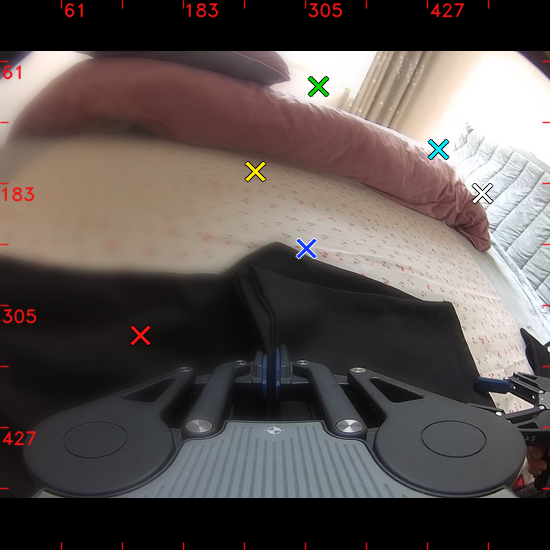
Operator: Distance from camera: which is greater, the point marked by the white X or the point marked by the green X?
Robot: The farther one is the point marked by the green X.
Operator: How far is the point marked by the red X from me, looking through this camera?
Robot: Roughly 151 millimeters.
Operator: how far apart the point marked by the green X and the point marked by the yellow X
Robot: Roughly 2173 millimeters.
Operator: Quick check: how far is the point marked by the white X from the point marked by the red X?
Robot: Close to 1731 millimeters.
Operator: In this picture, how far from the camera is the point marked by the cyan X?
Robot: I'd estimate 1528 millimeters.
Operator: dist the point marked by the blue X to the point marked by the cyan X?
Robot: Close to 2029 millimeters.
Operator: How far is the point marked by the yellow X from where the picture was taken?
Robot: The depth is 473 millimeters.
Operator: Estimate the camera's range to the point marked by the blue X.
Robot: 342 millimeters, roughly.
